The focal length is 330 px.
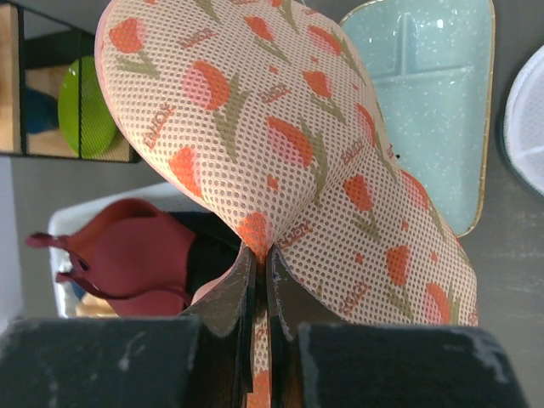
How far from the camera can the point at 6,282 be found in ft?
2.422

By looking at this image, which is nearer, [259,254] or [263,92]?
[259,254]

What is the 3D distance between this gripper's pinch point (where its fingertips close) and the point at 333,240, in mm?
33

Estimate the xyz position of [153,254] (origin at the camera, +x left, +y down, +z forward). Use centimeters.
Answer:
(11.1, 4.5, 31.1)

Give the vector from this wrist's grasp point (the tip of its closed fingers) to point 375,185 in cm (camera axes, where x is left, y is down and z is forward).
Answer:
(-5.9, -3.1, 2.8)

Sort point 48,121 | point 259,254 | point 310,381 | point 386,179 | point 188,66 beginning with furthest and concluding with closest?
1. point 48,121
2. point 386,179
3. point 188,66
4. point 259,254
5. point 310,381

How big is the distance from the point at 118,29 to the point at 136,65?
25 millimetres

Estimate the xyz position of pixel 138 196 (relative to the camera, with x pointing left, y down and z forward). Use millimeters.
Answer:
(140, -11, 351)

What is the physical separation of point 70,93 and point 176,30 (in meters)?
0.445

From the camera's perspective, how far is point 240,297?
0.302 feet

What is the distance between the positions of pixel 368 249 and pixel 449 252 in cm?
6.3

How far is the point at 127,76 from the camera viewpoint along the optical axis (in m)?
0.152

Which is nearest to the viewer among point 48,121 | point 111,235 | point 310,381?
point 310,381

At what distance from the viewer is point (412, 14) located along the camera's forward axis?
0.296m

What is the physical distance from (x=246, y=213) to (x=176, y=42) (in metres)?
0.094

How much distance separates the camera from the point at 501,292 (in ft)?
0.963

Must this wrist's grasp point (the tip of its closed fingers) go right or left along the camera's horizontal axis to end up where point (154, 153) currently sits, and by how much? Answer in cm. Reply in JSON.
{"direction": "left", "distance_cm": 4.8}

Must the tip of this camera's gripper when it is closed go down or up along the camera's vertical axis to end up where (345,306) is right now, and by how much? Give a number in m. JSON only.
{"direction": "down", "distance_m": 0.025}

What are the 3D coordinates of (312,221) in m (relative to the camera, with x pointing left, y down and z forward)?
(-0.019, 0.007, 0.154)

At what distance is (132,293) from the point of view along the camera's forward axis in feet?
1.034

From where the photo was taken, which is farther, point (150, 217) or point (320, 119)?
point (150, 217)

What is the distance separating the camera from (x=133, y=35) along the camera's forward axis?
159 mm

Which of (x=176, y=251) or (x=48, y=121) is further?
(x=48, y=121)

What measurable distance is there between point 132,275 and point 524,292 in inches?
13.92

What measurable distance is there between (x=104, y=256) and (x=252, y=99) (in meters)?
0.256

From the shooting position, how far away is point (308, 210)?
155 millimetres

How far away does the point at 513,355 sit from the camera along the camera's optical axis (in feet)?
0.957
